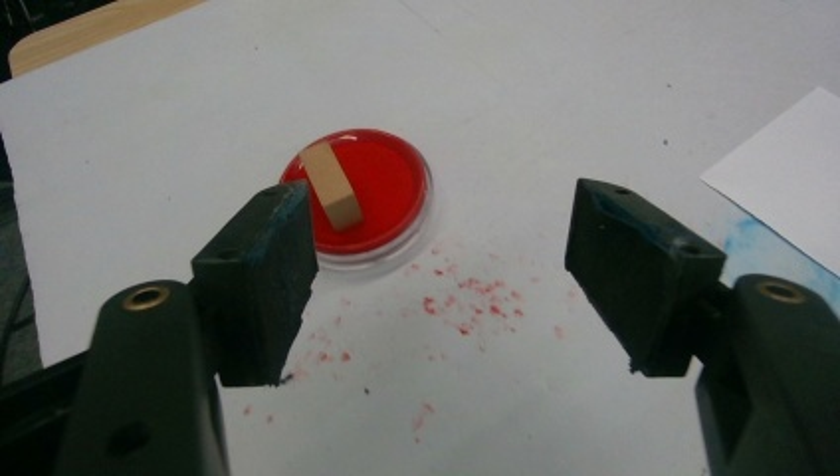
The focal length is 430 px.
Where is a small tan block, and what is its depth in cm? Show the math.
Pixel: (329, 185)
Edge pixels: (310, 145), (350, 225)
Apparent size = √((350 − 310)² + (225 − 145)²) = 89 px
Actual size ≈ 4.2 cm
Depth = focal length × actual size ÷ apparent size = 430 × 4.2 ÷ 89 = 20.3 cm
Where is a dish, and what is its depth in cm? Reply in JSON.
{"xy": [383, 187], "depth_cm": 21.3}
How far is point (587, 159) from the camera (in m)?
0.227
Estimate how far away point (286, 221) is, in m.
0.091
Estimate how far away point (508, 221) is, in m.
0.213
